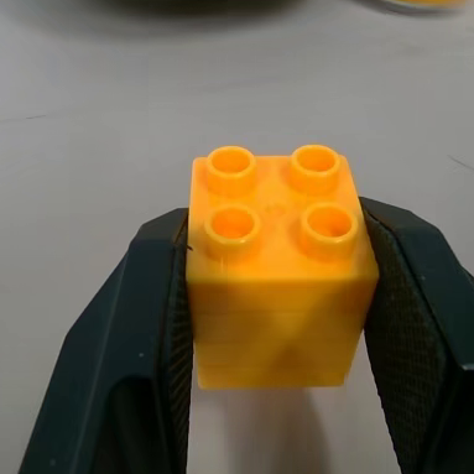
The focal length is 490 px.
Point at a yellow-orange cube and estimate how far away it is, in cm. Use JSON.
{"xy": [280, 262], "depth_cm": 8.4}
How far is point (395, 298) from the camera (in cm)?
7.4
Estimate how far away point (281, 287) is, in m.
0.083
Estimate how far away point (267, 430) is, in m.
0.103
